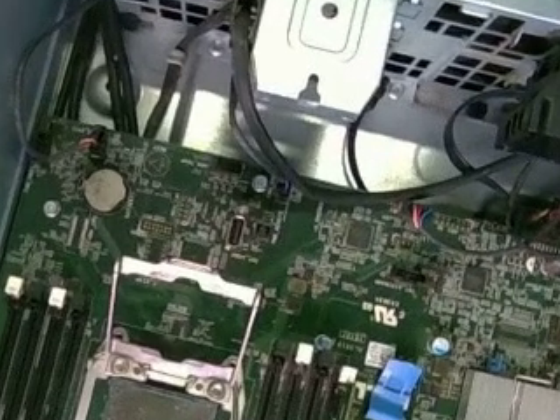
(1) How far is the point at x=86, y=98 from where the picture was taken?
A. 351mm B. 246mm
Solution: A. 351mm
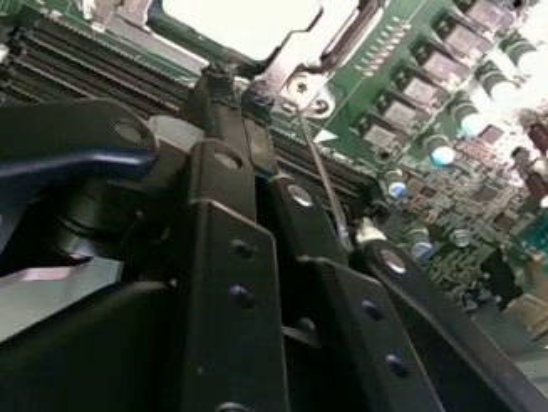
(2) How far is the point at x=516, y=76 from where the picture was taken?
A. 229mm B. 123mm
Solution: A. 229mm
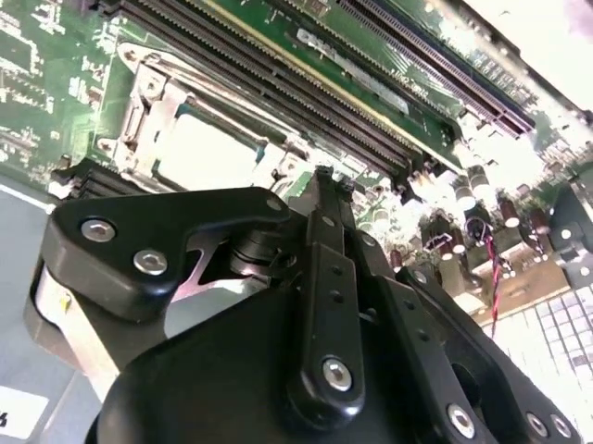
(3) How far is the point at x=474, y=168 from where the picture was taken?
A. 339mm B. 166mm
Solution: B. 166mm
